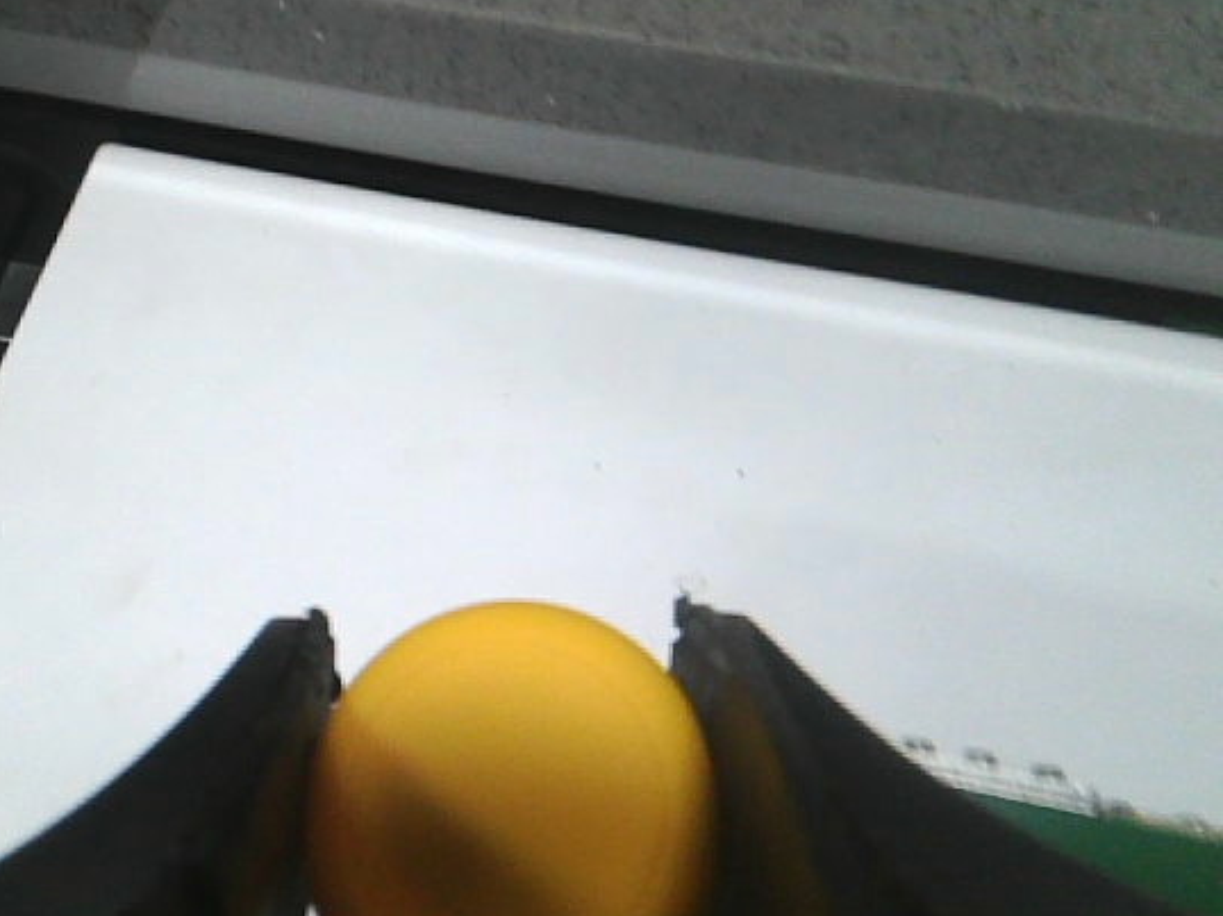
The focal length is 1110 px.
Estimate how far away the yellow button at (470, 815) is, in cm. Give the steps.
Real size ~ 3.7 cm
Edge pixels: (310, 815), (712, 815)
Size in the image = 712 - 310 = 402 px
Depth = focal length * real size / size in the image = 1110 * 3.7 / 402 = 10.2 cm
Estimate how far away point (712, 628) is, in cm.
11.4
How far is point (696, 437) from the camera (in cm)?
34.7
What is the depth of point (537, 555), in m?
0.334
